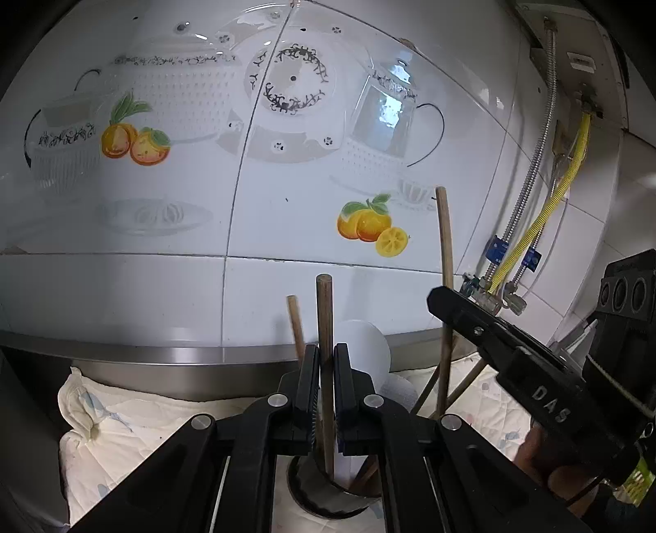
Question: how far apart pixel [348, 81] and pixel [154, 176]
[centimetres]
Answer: about 17.9 centimetres

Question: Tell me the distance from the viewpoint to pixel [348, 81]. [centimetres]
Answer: about 16.6 centimetres

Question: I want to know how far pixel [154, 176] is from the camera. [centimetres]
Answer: about 14.9 centimetres

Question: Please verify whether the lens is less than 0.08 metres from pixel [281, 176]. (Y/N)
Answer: N

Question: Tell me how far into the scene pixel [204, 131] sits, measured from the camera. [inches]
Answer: about 5.9 inches

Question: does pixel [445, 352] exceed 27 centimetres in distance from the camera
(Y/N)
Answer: N

